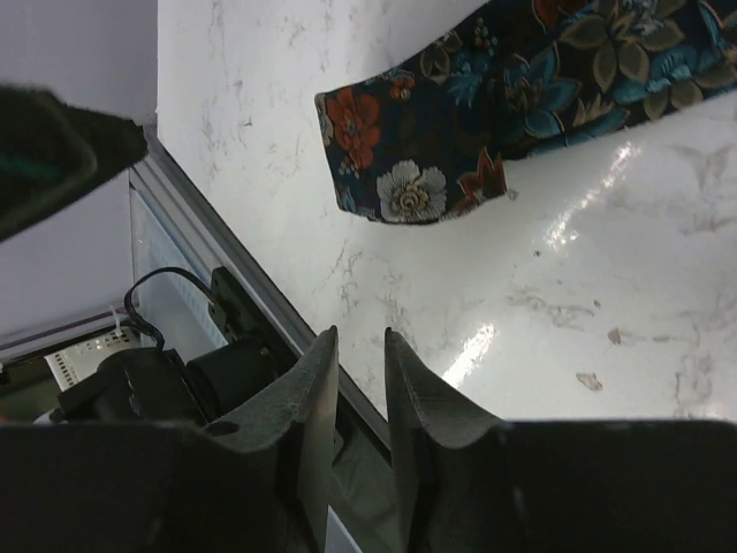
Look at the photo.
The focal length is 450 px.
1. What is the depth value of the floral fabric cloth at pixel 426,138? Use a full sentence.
The distance between the lens and the floral fabric cloth at pixel 426,138 is 148 millimetres.
